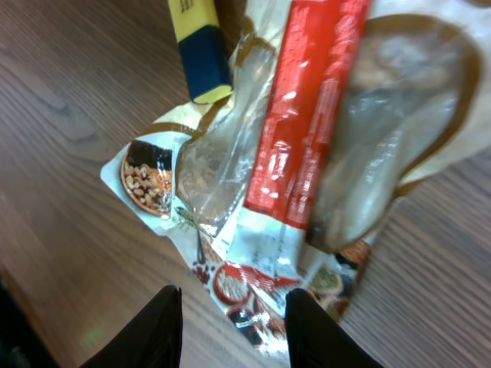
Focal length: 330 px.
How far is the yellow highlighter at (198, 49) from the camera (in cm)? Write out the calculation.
True size ~ 2.3 cm
Endpoints: (180, 53), (223, 44)
Size in the image = sqrt((223 - 180)**2 + (53 - 44)**2) = 44 px
Distance = focal length * true size / size in the image = 330 * 2.3 / 44 = 17.2 cm
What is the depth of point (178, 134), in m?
0.181
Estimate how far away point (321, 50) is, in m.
0.119
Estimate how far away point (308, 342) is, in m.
0.069
